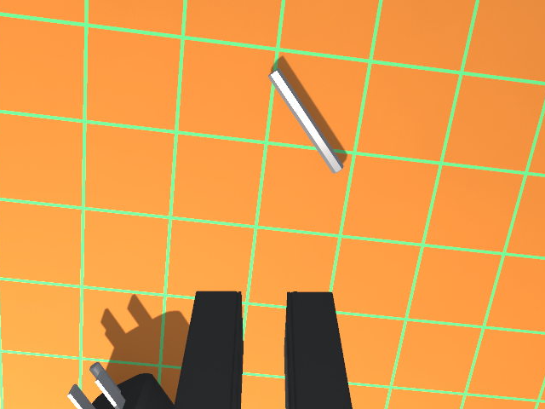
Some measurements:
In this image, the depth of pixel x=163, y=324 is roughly 213 millimeters.
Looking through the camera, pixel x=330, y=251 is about 206 millimeters away.
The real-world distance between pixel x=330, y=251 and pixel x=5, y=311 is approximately 138 millimeters.
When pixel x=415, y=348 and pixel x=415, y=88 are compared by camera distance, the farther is pixel x=415, y=348.
